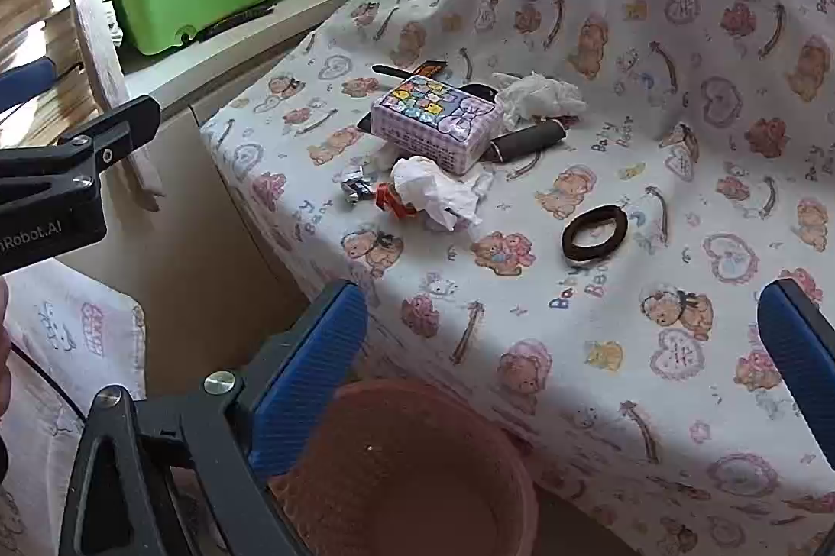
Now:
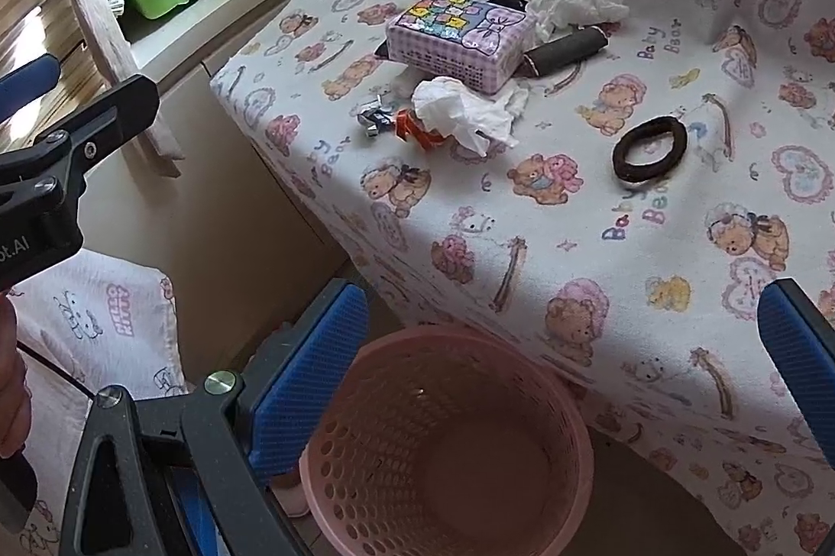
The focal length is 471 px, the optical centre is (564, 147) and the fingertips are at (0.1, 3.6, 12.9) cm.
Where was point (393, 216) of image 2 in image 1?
[368, 275]
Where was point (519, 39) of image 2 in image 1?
[488, 128]
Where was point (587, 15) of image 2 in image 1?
[549, 108]
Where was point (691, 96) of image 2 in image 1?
[636, 187]
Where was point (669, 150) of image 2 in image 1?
[611, 234]
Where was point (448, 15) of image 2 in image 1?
[426, 101]
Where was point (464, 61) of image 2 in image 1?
[438, 144]
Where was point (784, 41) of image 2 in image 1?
[726, 139]
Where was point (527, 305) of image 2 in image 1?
[482, 360]
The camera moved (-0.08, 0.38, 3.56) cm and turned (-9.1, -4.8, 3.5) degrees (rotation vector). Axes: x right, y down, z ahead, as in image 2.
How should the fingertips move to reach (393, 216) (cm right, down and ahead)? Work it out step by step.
Match in image 1: (368, 275)
Lens distortion: too large to triangulate
Estimated depth: about 20.8 cm
Right of the camera: about -8.0 cm
Down from the camera: about 3.2 cm
From the fingertips = (right, down, depth) - fingertips = (-8.0, 3.2, 20.8) - (0.1, 3.6, 12.9) = (-8.1, -0.4, 7.9) cm
Between the fingers? no
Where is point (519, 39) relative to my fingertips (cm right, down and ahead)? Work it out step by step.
Match in image 1: (488, 128)
Lens distortion: too large to triangulate
Estimated depth: about 25.7 cm
Right of the camera = (x - centre x) * depth / focal length = (519 - 564) * 25.7 / 471 = -2.5 cm
Down from the camera = (y - centre y) * depth / focal length = (39 - 147) * 25.7 / 471 = -5.9 cm
From the fingertips = (right, down, depth) - fingertips = (-2.5, -5.9, 25.7) - (0.1, 3.6, 12.9) = (-2.6, -9.5, 12.8) cm
Between the fingers? no
